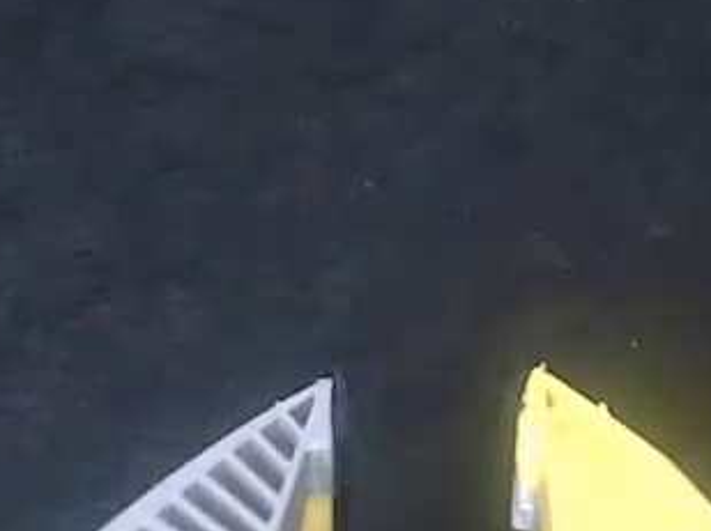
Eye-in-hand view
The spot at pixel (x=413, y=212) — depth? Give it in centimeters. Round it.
About 18 centimeters.
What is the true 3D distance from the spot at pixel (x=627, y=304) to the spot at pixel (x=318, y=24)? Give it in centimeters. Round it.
About 7 centimeters.
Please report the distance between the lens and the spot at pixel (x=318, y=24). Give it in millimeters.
About 179 millimeters.
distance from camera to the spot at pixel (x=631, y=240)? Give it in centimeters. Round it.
About 18 centimeters.
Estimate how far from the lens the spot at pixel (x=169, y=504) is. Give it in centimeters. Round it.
About 11 centimeters.
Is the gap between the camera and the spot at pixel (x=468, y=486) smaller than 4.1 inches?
No.
